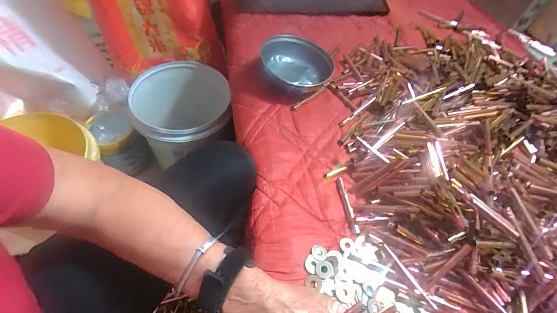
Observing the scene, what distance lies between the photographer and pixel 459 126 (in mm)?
477

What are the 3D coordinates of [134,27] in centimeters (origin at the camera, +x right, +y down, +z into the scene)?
(-40.8, -36.4, 80.3)

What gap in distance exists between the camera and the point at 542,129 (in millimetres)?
517

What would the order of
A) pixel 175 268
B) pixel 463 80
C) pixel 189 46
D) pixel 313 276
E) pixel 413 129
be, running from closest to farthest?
pixel 175 268 < pixel 313 276 < pixel 413 129 < pixel 463 80 < pixel 189 46

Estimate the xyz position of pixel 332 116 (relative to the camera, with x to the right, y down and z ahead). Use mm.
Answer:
(98, -73, 519)

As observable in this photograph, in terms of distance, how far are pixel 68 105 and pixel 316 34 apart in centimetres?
76.6

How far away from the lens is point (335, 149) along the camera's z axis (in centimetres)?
47.7

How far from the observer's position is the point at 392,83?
548mm

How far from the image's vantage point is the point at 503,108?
1.687 ft

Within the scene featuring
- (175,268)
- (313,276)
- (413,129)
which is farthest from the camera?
(413,129)

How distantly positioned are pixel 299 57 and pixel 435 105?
26.9 centimetres

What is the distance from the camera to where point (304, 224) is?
0.395m

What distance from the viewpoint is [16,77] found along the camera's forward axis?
0.756 meters

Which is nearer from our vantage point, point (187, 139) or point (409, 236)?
point (409, 236)

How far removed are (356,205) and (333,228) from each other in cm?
5.1

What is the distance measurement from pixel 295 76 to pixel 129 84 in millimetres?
577

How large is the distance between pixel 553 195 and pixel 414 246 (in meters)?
0.247

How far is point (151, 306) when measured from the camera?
0.408 meters

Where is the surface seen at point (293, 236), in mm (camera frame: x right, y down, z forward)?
(21, 107, 382)

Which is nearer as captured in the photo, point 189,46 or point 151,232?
point 151,232

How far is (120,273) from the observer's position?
404 mm

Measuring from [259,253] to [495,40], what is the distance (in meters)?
0.795

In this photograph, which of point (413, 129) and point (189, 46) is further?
point (189, 46)
